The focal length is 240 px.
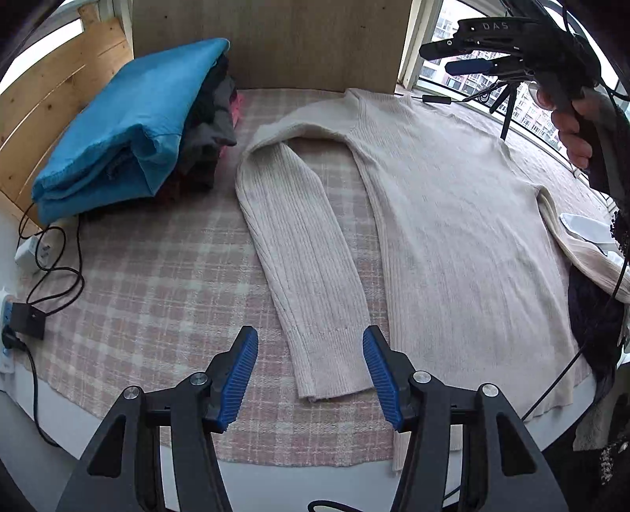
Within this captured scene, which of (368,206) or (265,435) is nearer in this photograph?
(265,435)

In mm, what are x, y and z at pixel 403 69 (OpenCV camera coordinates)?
(233, -494, 431)

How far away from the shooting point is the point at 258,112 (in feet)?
1.063

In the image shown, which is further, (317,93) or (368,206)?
(317,93)

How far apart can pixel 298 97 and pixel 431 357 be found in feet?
1.423

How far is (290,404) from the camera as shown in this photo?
0.163 m

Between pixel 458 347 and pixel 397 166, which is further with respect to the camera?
pixel 397 166

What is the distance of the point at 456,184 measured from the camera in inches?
11.28

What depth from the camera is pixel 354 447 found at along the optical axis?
15.0 centimetres

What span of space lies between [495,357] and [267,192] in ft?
1.001

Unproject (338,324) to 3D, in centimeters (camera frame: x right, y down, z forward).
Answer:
(2.1, 5.0, 19.3)

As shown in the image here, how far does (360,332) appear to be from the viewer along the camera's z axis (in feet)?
0.625

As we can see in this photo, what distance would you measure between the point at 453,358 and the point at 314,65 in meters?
0.505

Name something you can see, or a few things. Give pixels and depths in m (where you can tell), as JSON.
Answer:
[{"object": "pink plaid cloth", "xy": [158, 299], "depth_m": 0.192}, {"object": "cream ribbed sweater", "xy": [445, 221], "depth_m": 0.252}, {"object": "power strip", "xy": [6, 356]}]

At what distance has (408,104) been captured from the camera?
0.389m

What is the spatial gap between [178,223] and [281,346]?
16.8cm

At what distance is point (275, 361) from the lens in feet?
0.580

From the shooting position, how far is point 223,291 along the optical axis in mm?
201
